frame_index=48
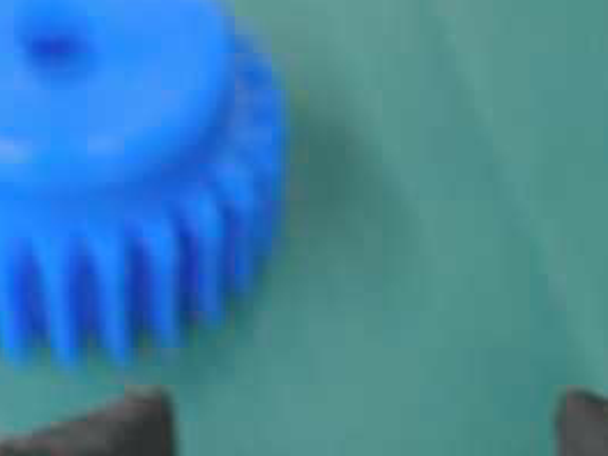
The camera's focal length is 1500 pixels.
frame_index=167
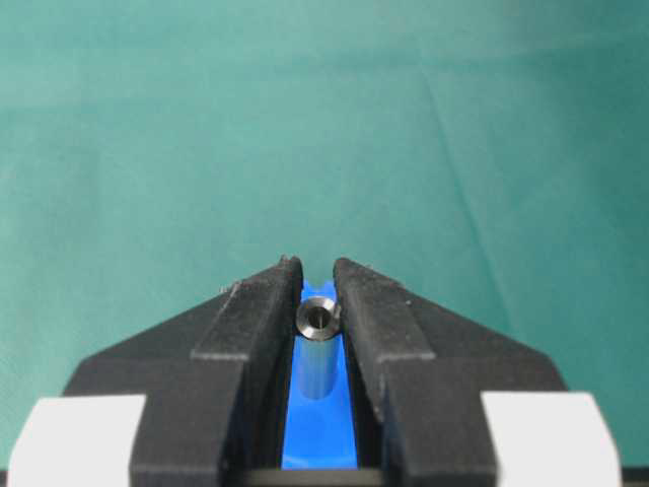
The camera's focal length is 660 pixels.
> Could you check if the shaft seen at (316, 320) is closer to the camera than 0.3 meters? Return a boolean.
True
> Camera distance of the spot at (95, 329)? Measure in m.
0.267 meters
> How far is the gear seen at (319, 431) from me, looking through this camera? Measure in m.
0.206 meters
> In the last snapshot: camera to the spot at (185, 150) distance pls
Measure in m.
0.312 meters
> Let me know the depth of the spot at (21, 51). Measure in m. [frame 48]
0.264 meters
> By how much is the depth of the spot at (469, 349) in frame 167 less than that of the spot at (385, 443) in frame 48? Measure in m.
0.176 meters
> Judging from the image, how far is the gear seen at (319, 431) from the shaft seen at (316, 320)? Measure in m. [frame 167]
0.076 meters
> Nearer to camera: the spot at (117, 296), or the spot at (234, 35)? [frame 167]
The spot at (117, 296)
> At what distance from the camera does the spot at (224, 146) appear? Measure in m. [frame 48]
0.269 meters
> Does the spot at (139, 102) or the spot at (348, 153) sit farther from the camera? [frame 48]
The spot at (348, 153)
